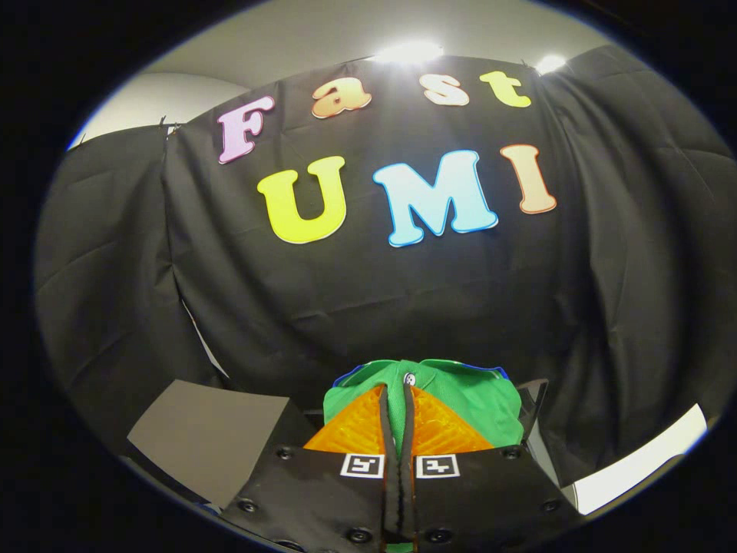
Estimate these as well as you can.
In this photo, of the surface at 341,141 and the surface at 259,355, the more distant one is the surface at 259,355.
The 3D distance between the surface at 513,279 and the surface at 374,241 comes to 497 mm.
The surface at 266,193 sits 785 mm from the camera.
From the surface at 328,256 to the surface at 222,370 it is 791 mm.
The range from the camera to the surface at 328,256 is 820 mm.
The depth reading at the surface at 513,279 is 744 mm.
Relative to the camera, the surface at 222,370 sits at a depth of 905 mm.
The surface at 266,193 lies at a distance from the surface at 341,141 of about 334 mm.
